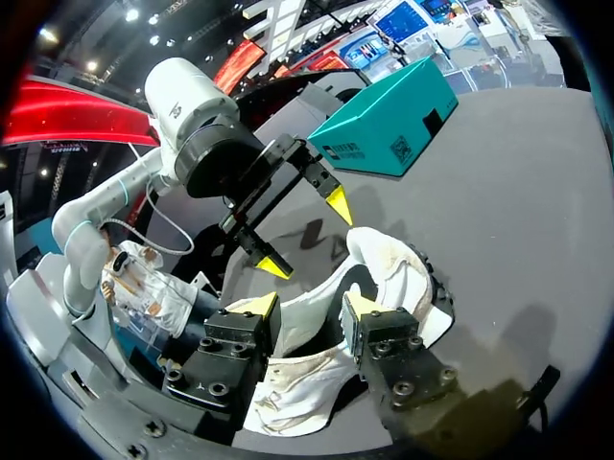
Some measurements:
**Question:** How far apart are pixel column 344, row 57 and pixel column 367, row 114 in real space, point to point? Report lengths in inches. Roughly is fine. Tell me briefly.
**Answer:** roughly 270 inches

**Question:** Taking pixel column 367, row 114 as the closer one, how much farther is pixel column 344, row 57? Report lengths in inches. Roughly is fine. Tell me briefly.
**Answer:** Roughly 181 inches.

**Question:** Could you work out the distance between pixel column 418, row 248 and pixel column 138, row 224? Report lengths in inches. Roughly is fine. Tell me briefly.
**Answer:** Straight line: 133 inches.

